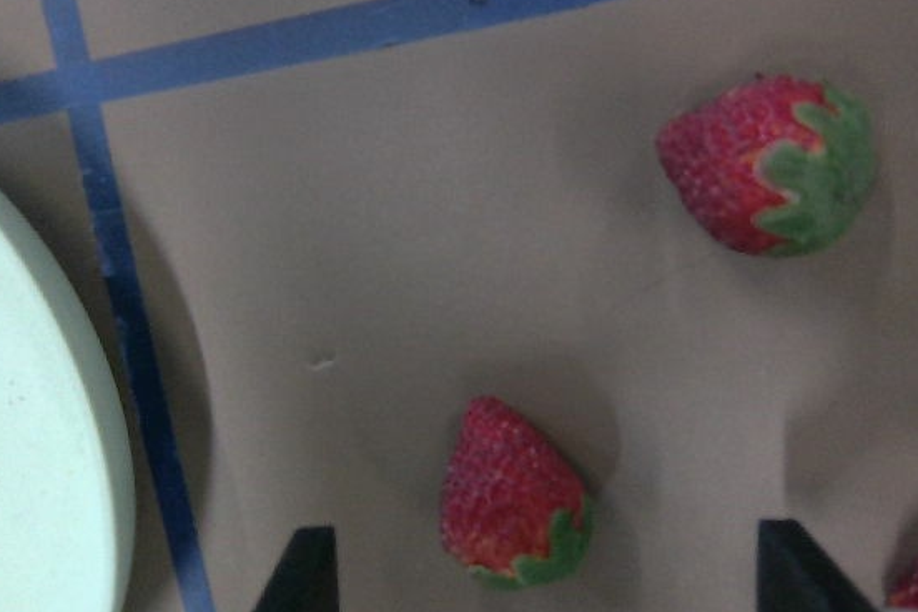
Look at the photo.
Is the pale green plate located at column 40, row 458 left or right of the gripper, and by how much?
Estimate: 0.127 m left.
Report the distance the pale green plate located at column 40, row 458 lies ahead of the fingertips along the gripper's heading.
The pale green plate located at column 40, row 458 is 0.037 m ahead.
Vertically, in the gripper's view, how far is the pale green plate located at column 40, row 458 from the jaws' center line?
Target offset 0.006 m up.
